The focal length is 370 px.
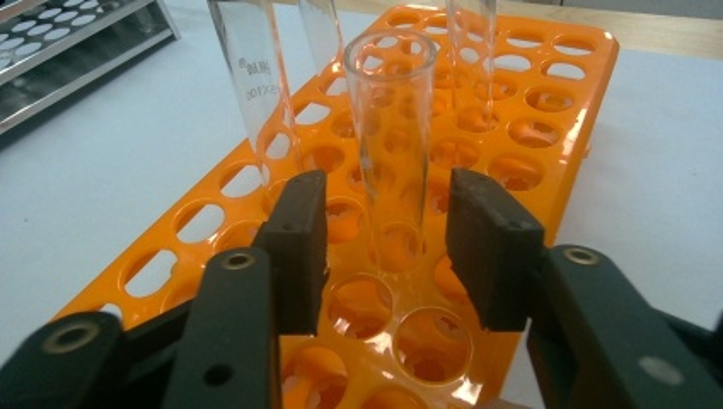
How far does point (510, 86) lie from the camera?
161mm

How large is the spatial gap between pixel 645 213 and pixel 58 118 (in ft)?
1.268

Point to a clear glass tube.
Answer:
(393, 144)

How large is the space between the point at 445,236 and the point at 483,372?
0.122 ft

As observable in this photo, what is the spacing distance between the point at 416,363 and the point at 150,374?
2.37 inches

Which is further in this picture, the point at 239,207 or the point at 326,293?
the point at 239,207

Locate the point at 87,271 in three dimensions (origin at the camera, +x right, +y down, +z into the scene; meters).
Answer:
(-0.138, 0.034, 0.186)

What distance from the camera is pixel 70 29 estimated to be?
27.8 centimetres

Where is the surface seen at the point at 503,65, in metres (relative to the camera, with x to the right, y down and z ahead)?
(0.066, -0.064, 0.171)

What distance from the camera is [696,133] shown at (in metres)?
0.193

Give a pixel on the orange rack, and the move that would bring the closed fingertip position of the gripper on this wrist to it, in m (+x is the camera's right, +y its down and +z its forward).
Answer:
(548, 128), offset (0.063, -0.035, 0.028)

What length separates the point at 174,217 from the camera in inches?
5.27

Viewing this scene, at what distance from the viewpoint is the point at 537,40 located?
18.5cm

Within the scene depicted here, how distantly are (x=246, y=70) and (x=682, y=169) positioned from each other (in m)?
0.206

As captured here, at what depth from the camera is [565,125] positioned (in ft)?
0.455

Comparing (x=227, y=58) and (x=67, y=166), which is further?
(x=67, y=166)

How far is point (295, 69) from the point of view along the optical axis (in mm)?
285

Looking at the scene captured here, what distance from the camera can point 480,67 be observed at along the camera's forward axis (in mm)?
128

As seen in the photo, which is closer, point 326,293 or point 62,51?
point 326,293
